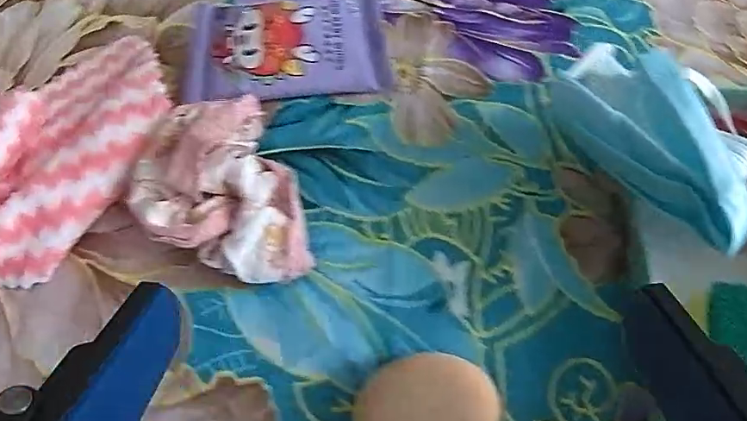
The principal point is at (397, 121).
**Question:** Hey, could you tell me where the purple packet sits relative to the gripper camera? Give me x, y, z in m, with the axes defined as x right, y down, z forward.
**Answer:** -0.054, -0.044, 0.255

